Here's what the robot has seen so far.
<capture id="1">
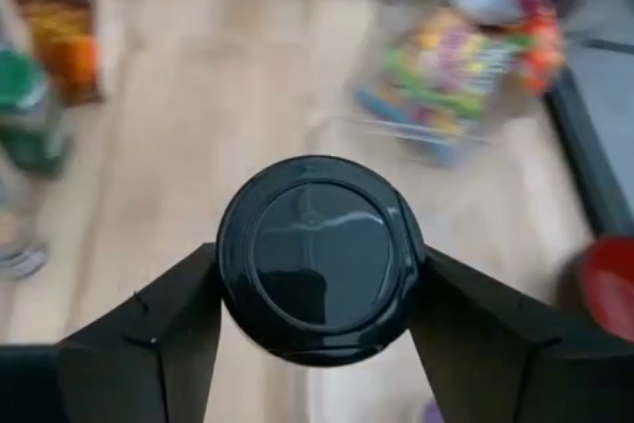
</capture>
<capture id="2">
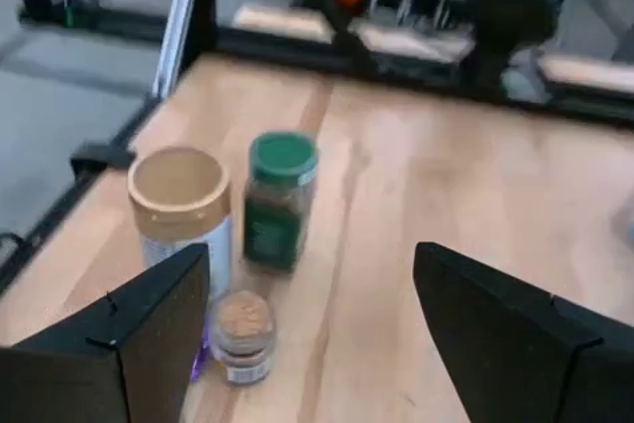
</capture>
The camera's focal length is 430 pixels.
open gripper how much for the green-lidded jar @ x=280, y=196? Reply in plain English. My estimate is 43 mm.
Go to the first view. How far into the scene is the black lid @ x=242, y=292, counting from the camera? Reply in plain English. It's 89 mm away.
